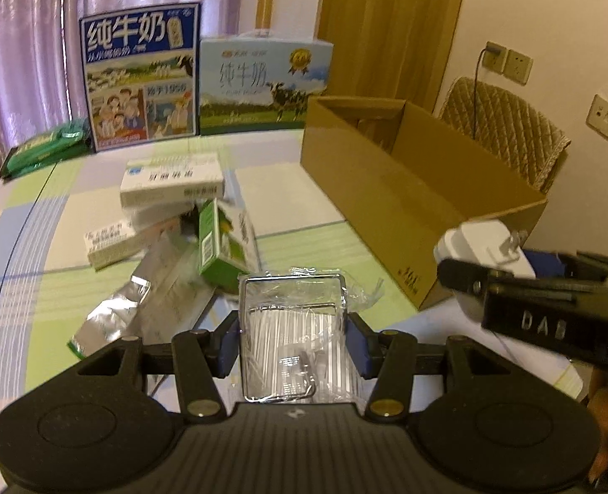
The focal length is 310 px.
**How far is the green carton at [225, 247] from where the picture was taken?
(A) 14 centimetres
(B) 30 centimetres
(C) 62 centimetres
(D) 7 centimetres**
B

**The point at [112, 103] is how far from the camera?
(A) 86 centimetres
(B) 46 centimetres**
B

**What's the extra depth of the point at [480, 164] beyond the point at [550, 256]?
(A) 14 centimetres
(B) 26 centimetres**
B

**Which sits closer to the camera, the box at [416, 184] or the silver foil pouch at [139, 305], in this frame?
(A) the silver foil pouch
(B) the box**
A

**If I'm looking through this camera, how far away is the point at [370, 316]?
(A) 147 centimetres
(B) 69 centimetres
(C) 32 centimetres**
C

**Relative to the point at [167, 280], how far back does the point at [516, 56] sit?
(A) 35 centimetres
(B) 18 centimetres
(C) 66 centimetres**
A

**What's the z-distance of the point at [402, 46] from the camera?
(A) 52 centimetres
(B) 75 centimetres**
B

